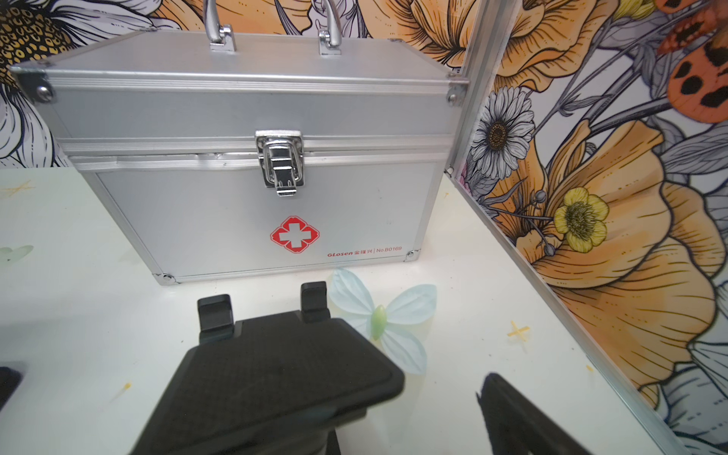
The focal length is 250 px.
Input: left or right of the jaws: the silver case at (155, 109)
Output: Left.
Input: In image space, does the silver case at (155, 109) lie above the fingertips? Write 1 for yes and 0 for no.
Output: 1.
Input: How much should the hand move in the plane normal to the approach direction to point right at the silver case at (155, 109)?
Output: 11.7 cm to the left, 8.4 cm up.
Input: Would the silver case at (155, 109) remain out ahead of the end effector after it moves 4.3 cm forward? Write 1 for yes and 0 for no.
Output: 1
